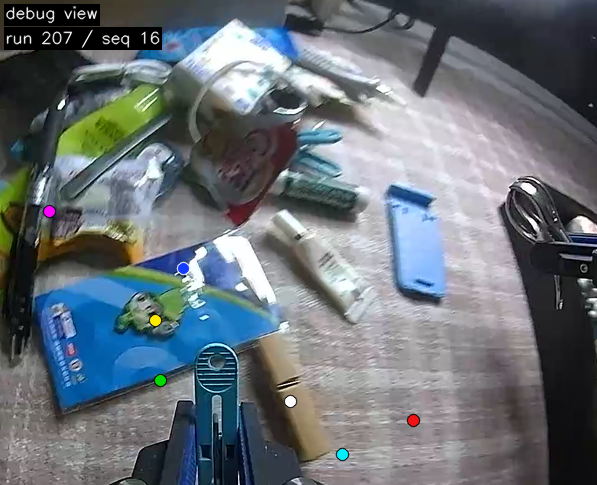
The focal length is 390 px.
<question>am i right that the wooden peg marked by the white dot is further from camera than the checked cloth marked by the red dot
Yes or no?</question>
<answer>no</answer>
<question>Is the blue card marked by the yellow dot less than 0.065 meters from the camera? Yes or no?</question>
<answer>no</answer>
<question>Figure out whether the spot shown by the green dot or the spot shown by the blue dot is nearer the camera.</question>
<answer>the spot shown by the green dot</answer>
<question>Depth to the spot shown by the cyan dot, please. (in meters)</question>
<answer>approx. 0.158 meters</answer>
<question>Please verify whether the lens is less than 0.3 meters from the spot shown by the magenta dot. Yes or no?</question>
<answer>yes</answer>
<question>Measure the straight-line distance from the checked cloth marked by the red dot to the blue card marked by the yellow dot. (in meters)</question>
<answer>approx. 0.139 meters</answer>
